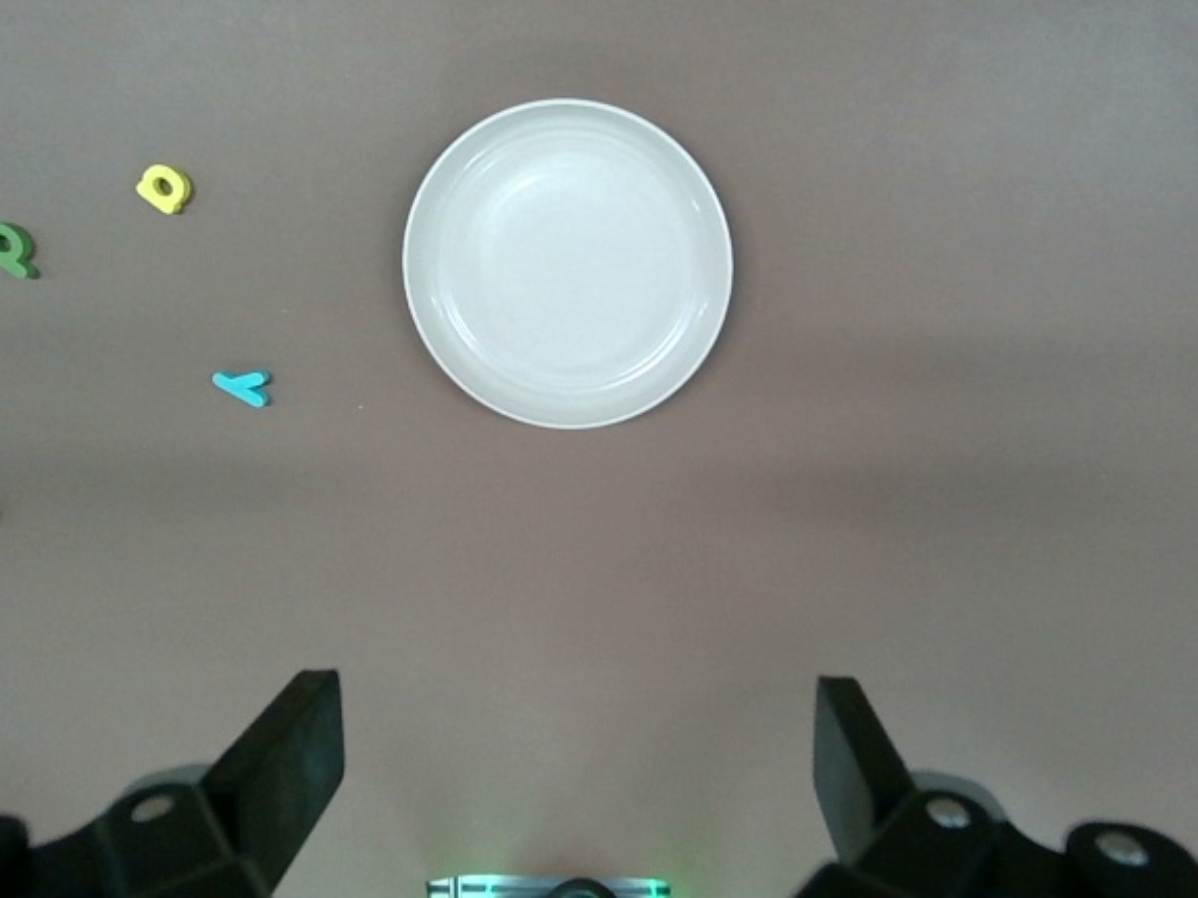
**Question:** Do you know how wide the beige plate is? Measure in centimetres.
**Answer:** 19.9 centimetres

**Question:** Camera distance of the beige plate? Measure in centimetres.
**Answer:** 50.3 centimetres

